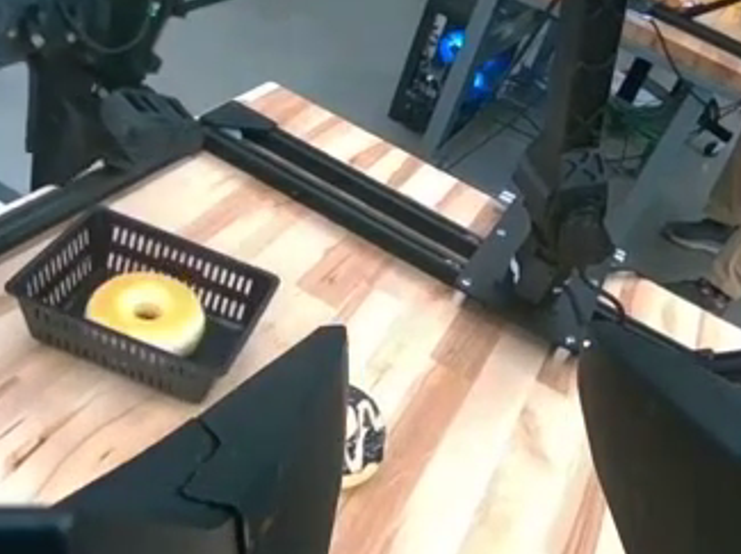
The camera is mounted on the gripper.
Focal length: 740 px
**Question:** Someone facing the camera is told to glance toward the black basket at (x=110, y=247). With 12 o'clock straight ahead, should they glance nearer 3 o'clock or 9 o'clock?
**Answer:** 3 o'clock

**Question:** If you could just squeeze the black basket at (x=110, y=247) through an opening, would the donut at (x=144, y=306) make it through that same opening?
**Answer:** Yes

